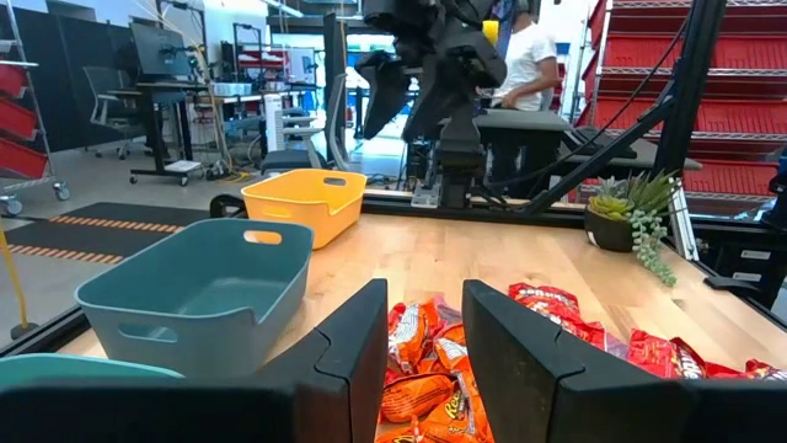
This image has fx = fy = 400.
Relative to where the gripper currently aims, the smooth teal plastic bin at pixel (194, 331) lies 15 centimetres left and 11 centimetres down.
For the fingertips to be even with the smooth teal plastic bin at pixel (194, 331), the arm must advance 14 centimetres.
